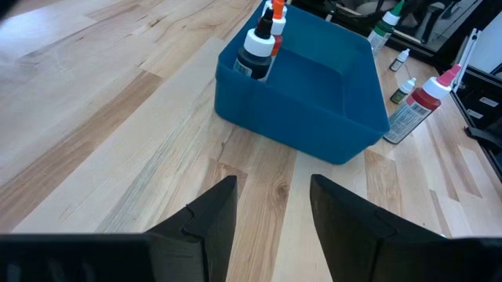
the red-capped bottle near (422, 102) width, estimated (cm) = 3
